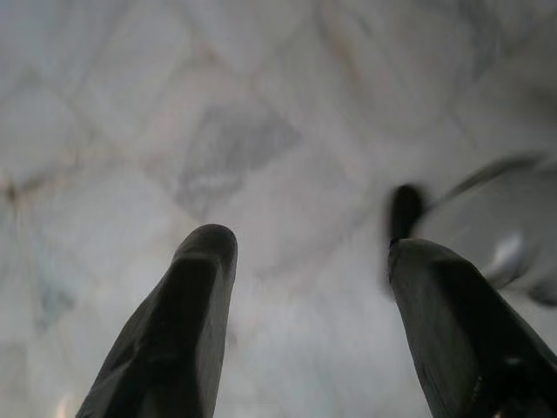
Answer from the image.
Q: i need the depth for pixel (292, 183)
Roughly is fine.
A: 63cm
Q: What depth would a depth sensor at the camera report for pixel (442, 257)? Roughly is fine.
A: 8cm
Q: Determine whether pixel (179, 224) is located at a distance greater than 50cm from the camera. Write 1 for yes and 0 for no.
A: 1
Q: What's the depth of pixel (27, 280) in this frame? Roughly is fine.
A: 72cm
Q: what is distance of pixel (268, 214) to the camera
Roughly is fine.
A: 64cm
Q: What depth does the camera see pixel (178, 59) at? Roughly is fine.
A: 64cm
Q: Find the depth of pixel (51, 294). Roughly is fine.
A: 72cm
